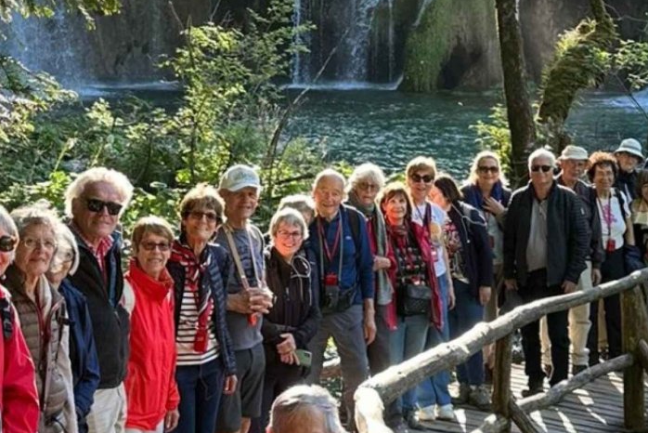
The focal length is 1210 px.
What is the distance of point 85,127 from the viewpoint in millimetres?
14611

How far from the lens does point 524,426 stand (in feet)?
20.6

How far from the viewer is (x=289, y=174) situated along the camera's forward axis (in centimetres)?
1349

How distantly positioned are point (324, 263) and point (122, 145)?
25.9 feet

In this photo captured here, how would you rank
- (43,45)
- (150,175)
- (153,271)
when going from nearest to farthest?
(153,271) → (150,175) → (43,45)

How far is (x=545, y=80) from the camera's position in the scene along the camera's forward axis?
42.9ft

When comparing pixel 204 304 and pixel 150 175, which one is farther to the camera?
pixel 150 175

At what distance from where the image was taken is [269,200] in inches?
507

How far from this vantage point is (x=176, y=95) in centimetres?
2587

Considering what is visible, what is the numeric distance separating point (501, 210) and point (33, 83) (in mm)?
3066

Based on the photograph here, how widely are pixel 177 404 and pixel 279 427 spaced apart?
1.85 m

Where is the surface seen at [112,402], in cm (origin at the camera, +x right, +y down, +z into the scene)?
(-77, 68, 457)

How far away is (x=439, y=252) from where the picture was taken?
716 cm

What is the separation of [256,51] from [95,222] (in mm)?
9374

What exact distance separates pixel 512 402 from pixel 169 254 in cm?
219

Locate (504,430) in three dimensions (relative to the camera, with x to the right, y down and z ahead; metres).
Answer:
(0.92, 1.09, 6.15)

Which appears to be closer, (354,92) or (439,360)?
(439,360)

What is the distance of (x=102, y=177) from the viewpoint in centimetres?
437

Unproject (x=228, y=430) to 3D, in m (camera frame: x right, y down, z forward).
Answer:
(-0.42, 0.96, 5.57)

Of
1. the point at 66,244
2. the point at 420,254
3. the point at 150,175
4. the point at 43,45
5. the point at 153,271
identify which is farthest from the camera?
the point at 43,45

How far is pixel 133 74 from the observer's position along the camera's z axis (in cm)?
2775

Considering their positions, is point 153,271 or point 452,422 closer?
point 153,271

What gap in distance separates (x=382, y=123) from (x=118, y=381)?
17.8 metres
